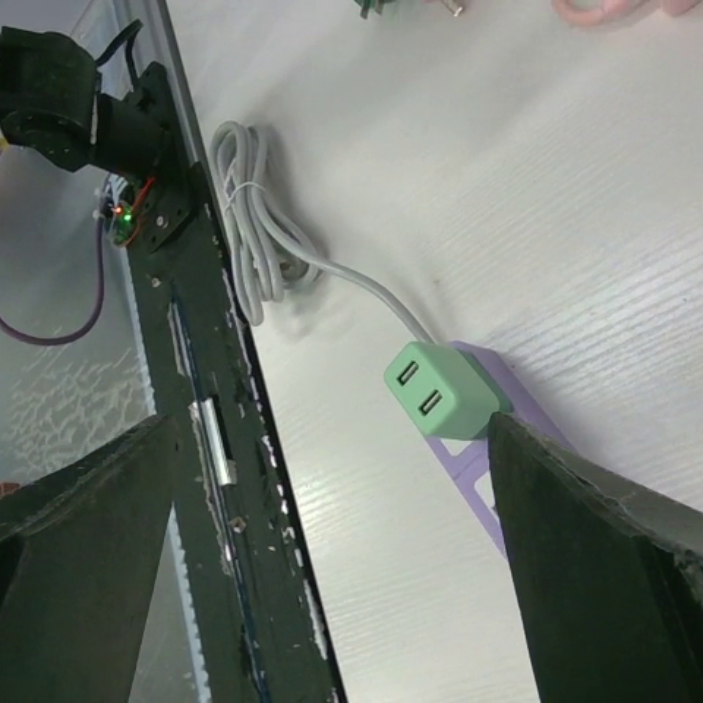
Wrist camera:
1. Moving the purple power strip the greatest distance sideways to touch a side border, which border, left or right, would it touch?
Left.
2. After a top-bottom mirror of this image, would the purple power strip sit in the right or left half?
Right.
